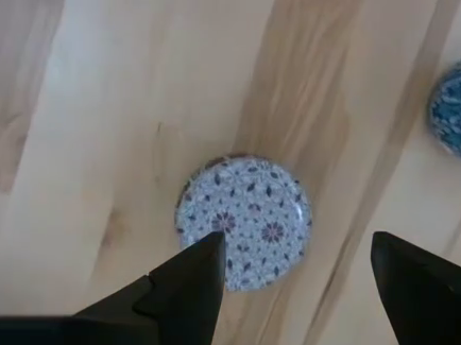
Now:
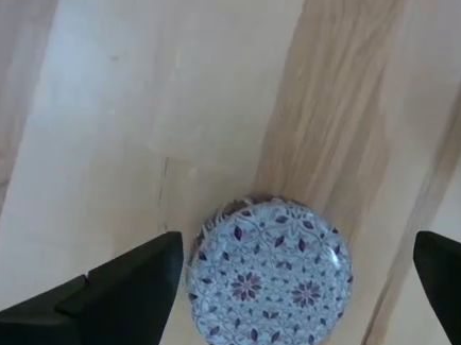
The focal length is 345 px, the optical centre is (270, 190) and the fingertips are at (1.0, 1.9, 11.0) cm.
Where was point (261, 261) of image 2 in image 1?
[235, 203]
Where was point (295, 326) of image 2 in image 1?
[263, 259]
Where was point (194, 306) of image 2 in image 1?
[182, 238]
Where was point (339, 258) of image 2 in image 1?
[300, 204]
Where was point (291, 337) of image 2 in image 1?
[260, 267]
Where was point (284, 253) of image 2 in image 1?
[254, 197]
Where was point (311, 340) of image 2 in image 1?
[276, 271]
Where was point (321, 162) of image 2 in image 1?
[291, 128]
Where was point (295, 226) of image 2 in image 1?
[264, 176]
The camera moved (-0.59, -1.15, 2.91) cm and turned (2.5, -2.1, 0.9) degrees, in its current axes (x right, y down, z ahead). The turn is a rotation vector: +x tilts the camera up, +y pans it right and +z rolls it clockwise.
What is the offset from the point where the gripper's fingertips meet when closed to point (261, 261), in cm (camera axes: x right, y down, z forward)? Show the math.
Match in image 1: (235, 203)
Lens distortion: small
Without the rotation = (235, 203) rotated by (-2.5, 2.1, -0.9) degrees = (248, 218)
Disparity in y = 218 - 261 = -43 px
Pixels from centre = 218 - 190 = 28 px
Depth = (focal length × move down - pixels from centre × move ahead) / disparity = (345 × (-1.15) - 28 × 2.91) / (-43) = (-396.75 - 81.48) / (-43) = -478.23 / (-43) = 11.1 cm
Right of the camera = (x - centre x) × depth / focal length = (261 - 270) × 11.1 / 345 = -0.3 cm
Down from the camera = (y - centre y) × depth / focal length = (261 - 190) × 11.1 / 345 = 2.3 cm
Offset = (right, down, depth) - fingertips = (-0.3, 2.3, 11.1) - (1.0, 1.9, 11.0) = (-1.3, 0.4, 0.1) cm
Would the fingertips close on that exact spot? yes
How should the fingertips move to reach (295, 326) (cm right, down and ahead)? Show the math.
Match in image 1: (263, 259)
Lens distortion: small
Without the rotation = (263, 259) rotated by (-2.5, 2.1, -0.9) degrees = (277, 275)
Disparity in y = 275 - 326 = -51 px
Pixels from centre = 275 - 190 = 85 px
Depth = (focal length × move down - pixels from centre × move ahead) / disparity = (345 × (-1.15) - 85 × 2.91) / (-51) = (-396.75 - 247.35) / (-51) = -644.1 / (-51) = 12.6 cm
Right of the camera = (x - centre x) × depth / focal length = (295 - 270) × 12.6 / 345 = 0.9 cm
Down from the camera = (y - centre y) × depth / focal length = (326 - 190) × 12.6 / 345 = 5.0 cm
Offset = (right, down, depth) - fingertips = (0.9, 5.0, 12.6) - (1.0, 1.9, 11.0) = (-0.1, 3.1, 1.6) cm
Would the fingertips close on that exact spot? no
